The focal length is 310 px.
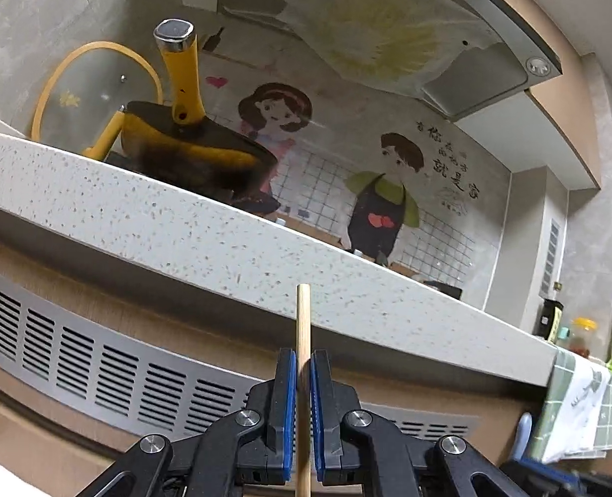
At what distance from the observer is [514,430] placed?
29.7cm

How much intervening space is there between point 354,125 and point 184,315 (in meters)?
0.81

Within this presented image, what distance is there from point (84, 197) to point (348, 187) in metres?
0.74

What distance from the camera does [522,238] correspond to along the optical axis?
90.6 cm

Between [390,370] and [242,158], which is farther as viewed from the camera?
[242,158]

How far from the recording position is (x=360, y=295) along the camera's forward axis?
20.4 cm

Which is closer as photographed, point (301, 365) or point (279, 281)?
point (301, 365)

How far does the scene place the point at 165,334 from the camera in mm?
191

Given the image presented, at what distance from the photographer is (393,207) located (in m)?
0.88

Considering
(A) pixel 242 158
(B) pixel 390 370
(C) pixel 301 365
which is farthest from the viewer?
(A) pixel 242 158

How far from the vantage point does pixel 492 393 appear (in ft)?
0.91

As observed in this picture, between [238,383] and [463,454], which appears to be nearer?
[463,454]

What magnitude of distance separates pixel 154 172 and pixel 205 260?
0.33m

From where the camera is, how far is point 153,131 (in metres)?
0.38

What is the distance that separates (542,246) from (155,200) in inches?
44.15

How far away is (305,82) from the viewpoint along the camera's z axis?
81.2 cm

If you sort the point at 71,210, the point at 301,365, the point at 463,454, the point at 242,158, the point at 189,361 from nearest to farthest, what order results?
the point at 463,454, the point at 301,365, the point at 71,210, the point at 189,361, the point at 242,158

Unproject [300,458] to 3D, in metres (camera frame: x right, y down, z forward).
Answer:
(-0.002, 0.077, 0.094)

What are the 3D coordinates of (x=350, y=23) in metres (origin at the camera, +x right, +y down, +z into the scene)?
(0.111, -0.566, 0.608)

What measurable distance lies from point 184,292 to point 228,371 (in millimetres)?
65

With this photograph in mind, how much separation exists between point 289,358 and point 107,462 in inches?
8.95

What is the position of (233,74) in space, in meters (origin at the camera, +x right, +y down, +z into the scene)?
(-0.201, -0.502, 0.757)

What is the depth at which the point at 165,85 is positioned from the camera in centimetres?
69.4
